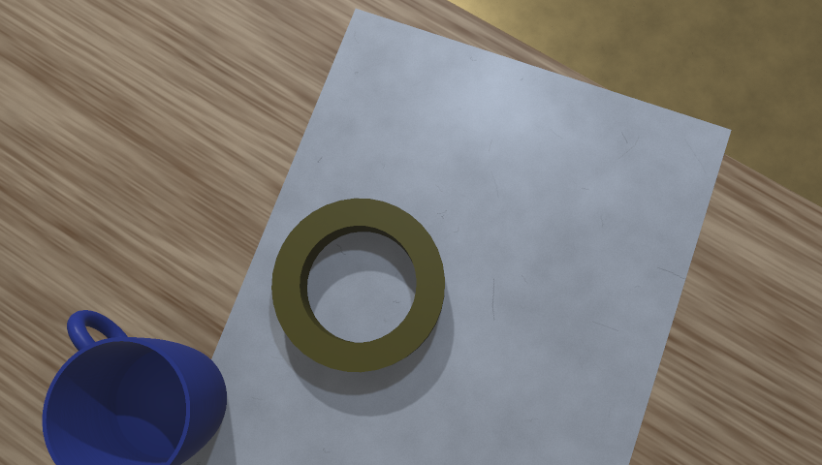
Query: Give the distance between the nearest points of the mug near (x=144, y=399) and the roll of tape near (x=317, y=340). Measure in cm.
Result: roughly 5.1 cm
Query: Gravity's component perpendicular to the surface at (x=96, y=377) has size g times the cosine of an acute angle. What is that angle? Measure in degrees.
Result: roughly 86 degrees
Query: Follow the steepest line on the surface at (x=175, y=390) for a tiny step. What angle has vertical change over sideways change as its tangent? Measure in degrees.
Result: roughly 0 degrees
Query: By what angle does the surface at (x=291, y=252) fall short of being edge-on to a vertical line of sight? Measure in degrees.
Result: roughly 90 degrees
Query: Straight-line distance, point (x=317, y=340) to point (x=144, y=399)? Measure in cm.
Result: roughly 12.4 cm
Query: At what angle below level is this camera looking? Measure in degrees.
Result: roughly 80 degrees
